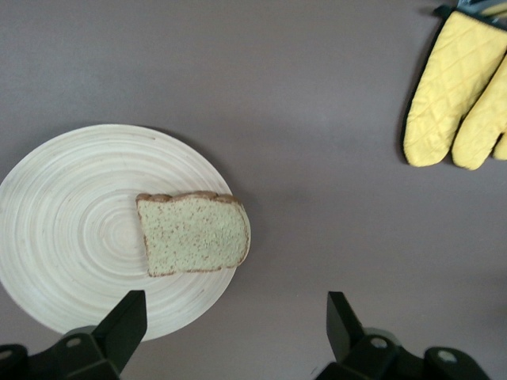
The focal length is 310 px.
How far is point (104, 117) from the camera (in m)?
0.39
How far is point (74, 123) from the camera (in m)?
0.38
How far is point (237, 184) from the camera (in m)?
0.45
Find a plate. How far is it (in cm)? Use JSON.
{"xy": [64, 237], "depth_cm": 40.0}
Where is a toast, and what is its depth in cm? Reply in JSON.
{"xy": [192, 233], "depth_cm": 41.0}
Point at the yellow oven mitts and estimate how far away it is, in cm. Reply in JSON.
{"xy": [459, 94], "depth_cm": 48.6}
